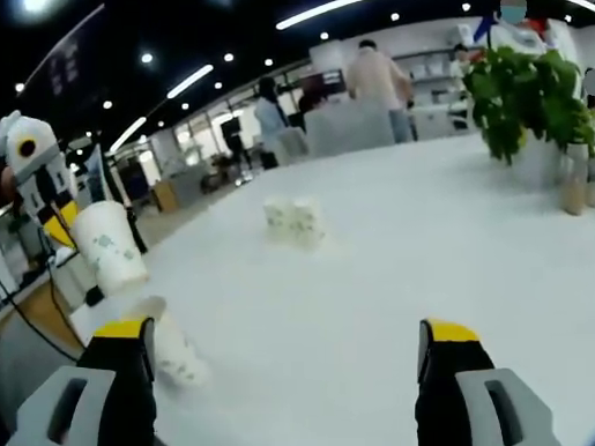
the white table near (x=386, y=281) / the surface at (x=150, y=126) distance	632.7 centimetres
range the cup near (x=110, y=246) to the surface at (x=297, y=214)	30.3 centimetres
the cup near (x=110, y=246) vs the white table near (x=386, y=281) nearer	the cup
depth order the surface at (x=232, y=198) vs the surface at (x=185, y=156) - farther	the surface at (x=185, y=156)
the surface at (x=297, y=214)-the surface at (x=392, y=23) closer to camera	the surface at (x=297, y=214)
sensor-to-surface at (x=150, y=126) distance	486.1 centimetres
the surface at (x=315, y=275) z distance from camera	36.1 centimetres
